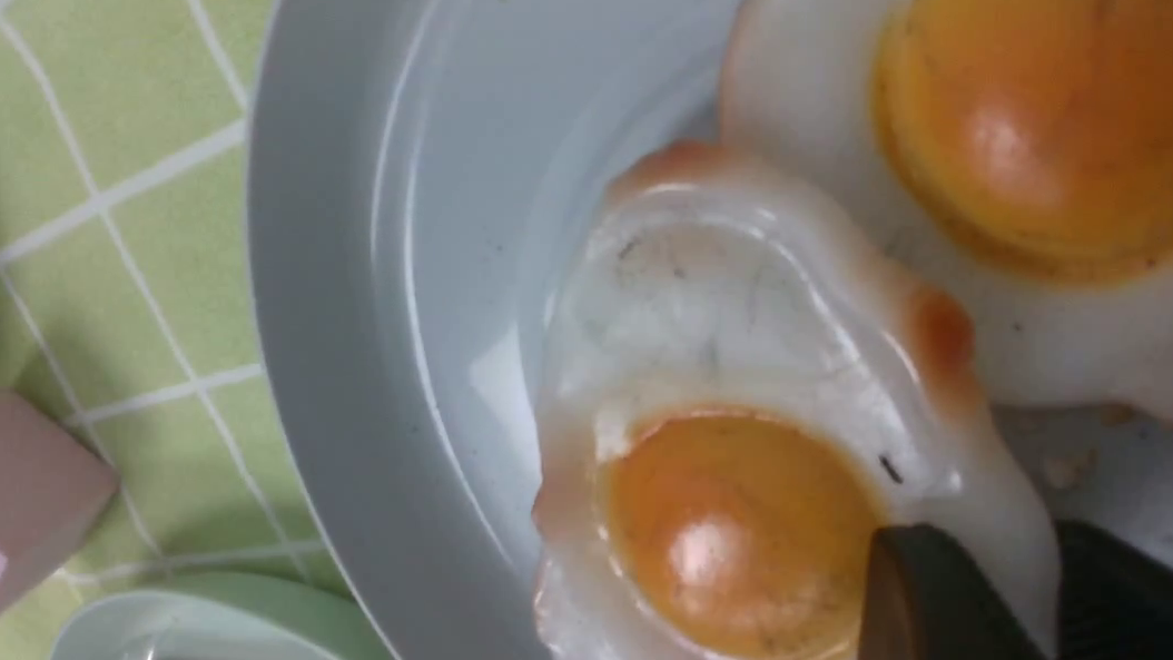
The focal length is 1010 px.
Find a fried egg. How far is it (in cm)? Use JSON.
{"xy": [767, 417], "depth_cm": 11.2}
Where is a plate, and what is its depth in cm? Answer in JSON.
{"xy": [267, 612], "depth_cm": 19.8}
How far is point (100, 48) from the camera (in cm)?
18.3
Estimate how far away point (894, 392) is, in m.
0.10
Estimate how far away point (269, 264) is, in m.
0.15
